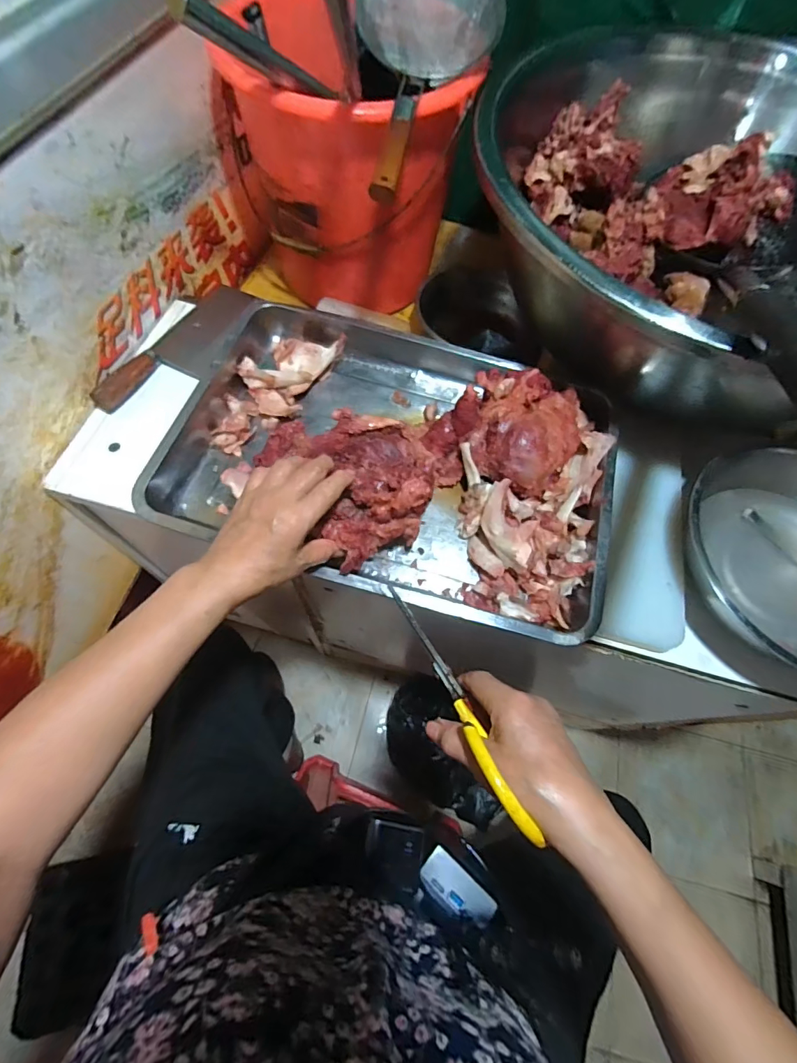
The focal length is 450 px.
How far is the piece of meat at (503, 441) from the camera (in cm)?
51.9
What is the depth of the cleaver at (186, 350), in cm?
62.8
